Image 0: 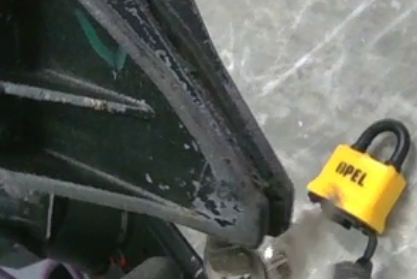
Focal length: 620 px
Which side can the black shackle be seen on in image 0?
Right
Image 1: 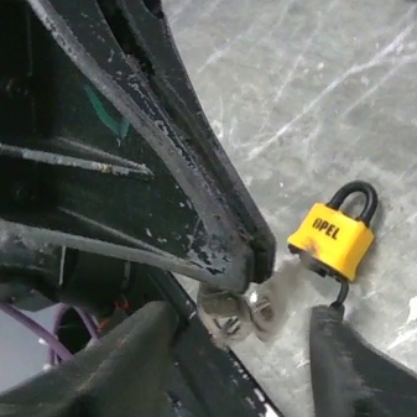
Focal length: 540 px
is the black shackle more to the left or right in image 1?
Right
